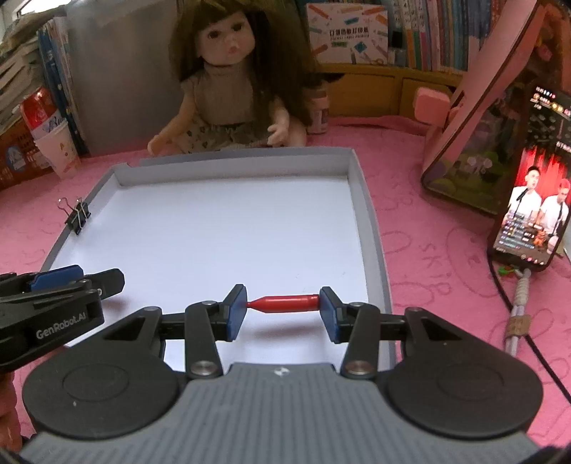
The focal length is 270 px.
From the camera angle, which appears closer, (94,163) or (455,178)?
(455,178)

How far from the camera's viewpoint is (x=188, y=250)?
0.752 feet

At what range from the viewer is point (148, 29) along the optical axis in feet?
0.934

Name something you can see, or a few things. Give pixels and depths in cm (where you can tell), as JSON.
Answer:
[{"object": "pink stand", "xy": [474, 118], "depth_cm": 18.1}, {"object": "doll", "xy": [224, 89], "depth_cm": 28.8}, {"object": "black binder clip", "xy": [76, 213], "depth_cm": 23.1}, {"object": "lit phone", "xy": [531, 213]}]

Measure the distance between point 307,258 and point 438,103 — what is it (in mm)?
216

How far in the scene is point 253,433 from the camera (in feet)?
0.122

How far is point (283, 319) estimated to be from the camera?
0.181m

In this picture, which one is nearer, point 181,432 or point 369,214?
point 181,432

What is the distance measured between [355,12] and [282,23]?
0.405ft

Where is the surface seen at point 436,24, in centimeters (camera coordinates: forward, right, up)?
(27.2, 24.2, 32.2)

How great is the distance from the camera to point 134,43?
0.972 ft

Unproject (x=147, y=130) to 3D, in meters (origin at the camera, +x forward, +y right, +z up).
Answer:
(0.387, -0.230, 0.166)

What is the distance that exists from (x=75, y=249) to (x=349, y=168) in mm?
314

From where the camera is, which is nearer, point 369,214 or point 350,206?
point 369,214

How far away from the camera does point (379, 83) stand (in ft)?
1.110

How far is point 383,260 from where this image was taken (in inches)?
6.62

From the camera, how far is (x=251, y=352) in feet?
0.544

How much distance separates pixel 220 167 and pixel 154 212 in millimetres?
89
